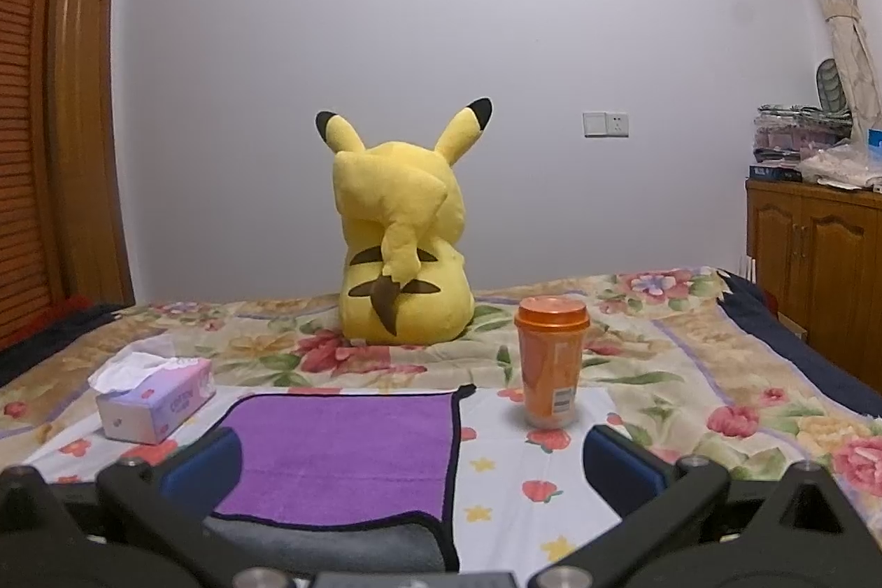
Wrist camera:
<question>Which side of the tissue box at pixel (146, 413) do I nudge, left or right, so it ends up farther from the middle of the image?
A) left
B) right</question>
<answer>B</answer>
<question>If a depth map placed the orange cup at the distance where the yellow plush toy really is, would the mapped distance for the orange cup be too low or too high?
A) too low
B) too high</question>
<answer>B</answer>
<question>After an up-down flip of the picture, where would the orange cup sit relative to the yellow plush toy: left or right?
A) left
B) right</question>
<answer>B</answer>
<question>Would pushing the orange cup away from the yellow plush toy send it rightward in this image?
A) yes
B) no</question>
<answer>A</answer>
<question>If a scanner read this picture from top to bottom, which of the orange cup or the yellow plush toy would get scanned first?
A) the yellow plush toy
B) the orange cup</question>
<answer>A</answer>
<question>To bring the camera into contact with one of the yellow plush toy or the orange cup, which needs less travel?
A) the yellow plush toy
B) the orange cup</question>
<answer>B</answer>
